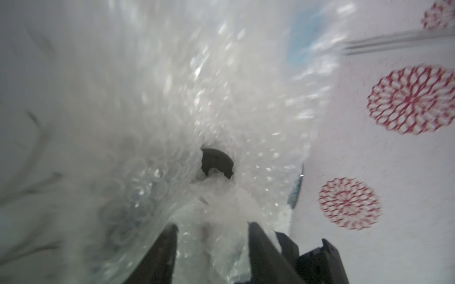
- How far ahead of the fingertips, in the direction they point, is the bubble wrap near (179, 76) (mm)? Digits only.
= 34
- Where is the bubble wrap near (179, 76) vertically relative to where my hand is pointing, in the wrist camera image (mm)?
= 78 up
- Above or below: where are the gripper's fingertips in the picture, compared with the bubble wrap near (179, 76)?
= below
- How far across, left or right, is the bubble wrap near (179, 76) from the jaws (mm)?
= 23 to the left
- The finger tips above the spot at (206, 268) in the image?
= yes
